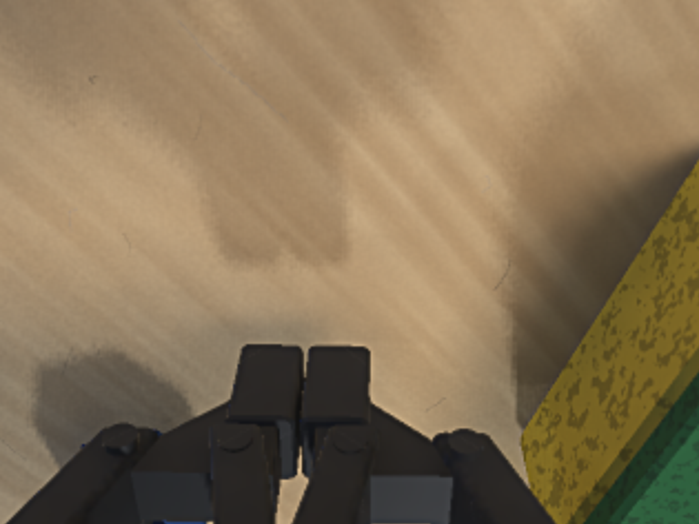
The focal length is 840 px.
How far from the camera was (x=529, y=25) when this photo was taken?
11.5 centimetres

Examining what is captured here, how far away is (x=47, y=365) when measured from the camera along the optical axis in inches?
5.87

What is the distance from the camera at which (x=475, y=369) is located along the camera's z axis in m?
0.148

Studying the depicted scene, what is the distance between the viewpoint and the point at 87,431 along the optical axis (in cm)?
15.8

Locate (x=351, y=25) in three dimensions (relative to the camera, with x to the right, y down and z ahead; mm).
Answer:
(0, -32, 115)

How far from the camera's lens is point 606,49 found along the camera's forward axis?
11.6 centimetres

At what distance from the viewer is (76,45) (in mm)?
117

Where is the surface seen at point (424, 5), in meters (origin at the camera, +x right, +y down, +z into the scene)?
(0.010, -0.034, 0.113)

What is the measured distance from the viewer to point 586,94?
0.120 metres

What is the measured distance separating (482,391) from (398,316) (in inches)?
0.91

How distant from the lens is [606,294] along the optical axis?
0.456 feet

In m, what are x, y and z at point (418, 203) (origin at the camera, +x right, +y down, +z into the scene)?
(0.011, -0.009, 0.130)

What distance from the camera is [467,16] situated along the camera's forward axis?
114 millimetres
